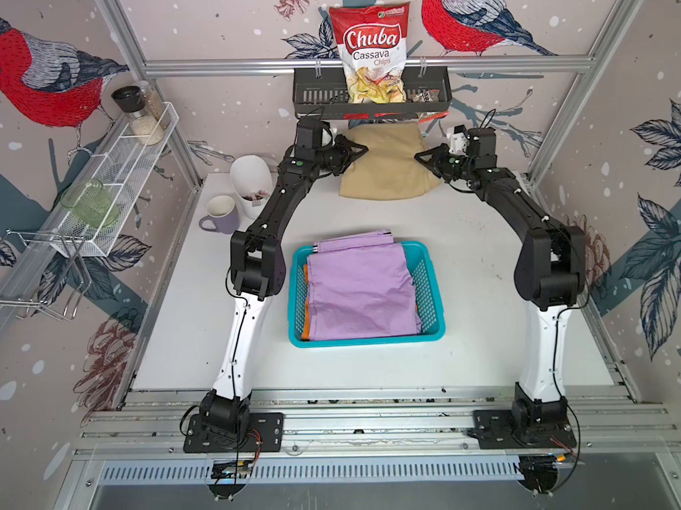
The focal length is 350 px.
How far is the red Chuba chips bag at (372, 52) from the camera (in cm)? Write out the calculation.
Real size ≈ 15.6 cm
Opposite edges: (340, 52), (405, 52)
Size in pixels = 405 − 340 = 65 px
Depth = focal length × real size / size in pixels = 350 × 15.6 / 65 = 84.0 cm
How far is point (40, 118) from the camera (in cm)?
68.1
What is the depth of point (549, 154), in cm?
118.2
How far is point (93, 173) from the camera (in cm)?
74.8
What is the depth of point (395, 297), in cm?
87.4
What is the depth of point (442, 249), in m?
1.053
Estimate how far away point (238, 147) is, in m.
1.179
